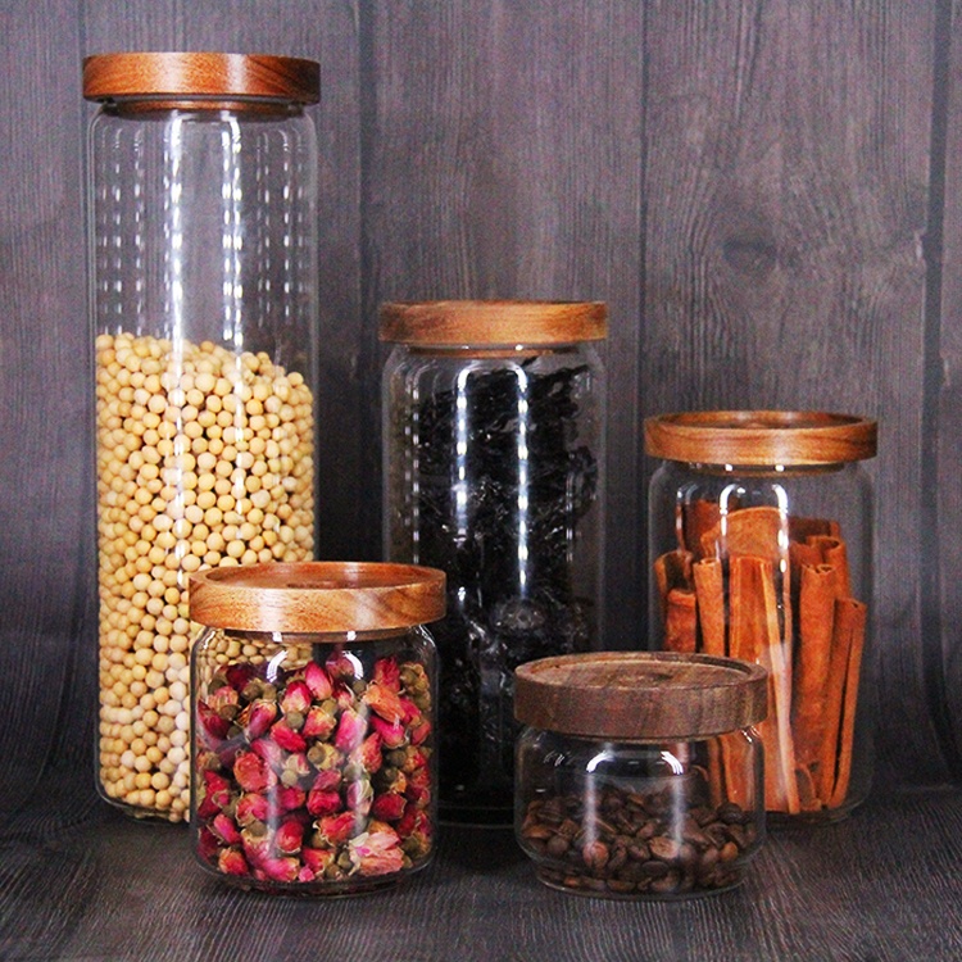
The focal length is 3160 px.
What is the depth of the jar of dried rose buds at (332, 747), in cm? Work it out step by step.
Edge pixels: (317, 561), (317, 894)
Real size: about 13.0 cm
Apparent size = 894 - 561 = 333 px
Distance from the camera = focal length * real size / apparent size = 3160 * 13.0 / 333 = 123.4 cm
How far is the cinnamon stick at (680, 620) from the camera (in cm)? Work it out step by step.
Edge pixels: (681, 588), (679, 652)
Real size: about 2.7 cm
Apparent size = sqrt((681 - 679)^2 + (652 - 588)^2) = 64 px
Distance from the camera = focal length * real size / apparent size = 3160 * 2.7 / 64 = 133.3 cm
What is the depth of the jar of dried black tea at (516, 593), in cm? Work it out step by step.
Edge pixels: (493, 300), (493, 820)
Real size: about 21.9 cm
Apparent size = 820 - 300 = 520 px
Distance from the camera = focal length * real size / apparent size = 3160 * 21.9 / 520 = 133.1 cm
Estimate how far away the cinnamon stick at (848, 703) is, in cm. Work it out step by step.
Edge pixels: (857, 601), (839, 806)
Real size: about 8.7 cm
Apparent size = sqrt((857 - 839)^2 + (806 - 601)^2) = 206 px
Distance from the camera = focal length * real size / apparent size = 3160 * 8.7 / 206 = 133.5 cm
